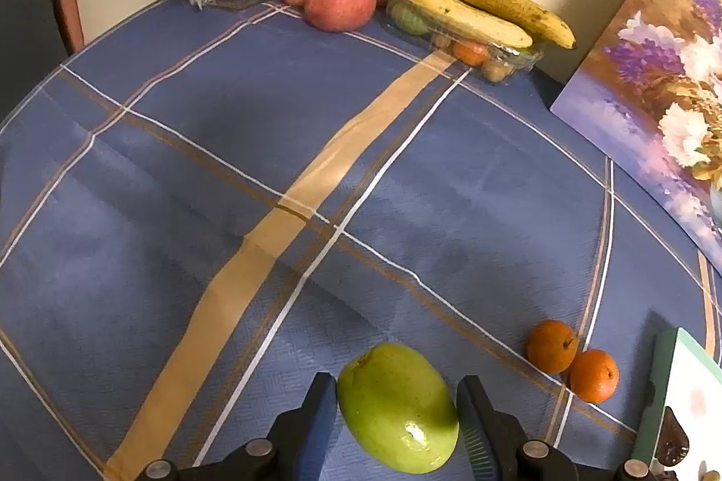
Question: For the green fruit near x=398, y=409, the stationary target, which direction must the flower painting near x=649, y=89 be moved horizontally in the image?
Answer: left

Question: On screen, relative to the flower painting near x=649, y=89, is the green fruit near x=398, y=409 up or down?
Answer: down

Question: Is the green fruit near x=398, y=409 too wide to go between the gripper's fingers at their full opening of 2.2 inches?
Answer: No.

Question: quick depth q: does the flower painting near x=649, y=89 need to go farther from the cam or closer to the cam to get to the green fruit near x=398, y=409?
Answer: closer

